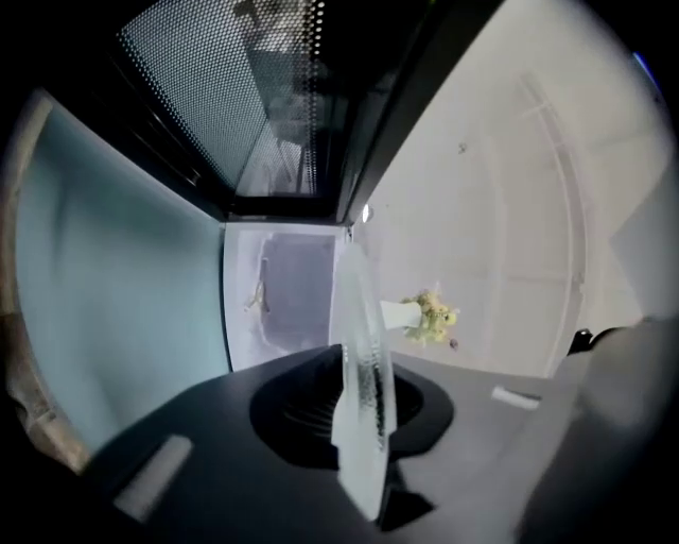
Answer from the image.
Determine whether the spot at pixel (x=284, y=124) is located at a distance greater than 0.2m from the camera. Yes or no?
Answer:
no
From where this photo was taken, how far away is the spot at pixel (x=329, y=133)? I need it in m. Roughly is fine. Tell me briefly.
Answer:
0.1m.
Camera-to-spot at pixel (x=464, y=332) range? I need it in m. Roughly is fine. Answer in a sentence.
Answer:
I'd estimate 2.4m.
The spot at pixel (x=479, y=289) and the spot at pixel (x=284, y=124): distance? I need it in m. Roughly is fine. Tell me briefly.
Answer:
Somewhere around 3.1m.
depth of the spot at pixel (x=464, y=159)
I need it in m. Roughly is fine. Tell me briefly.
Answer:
2.2m or so.
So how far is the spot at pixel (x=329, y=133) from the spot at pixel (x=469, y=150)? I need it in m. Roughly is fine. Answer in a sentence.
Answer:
It comes to 3.6m.
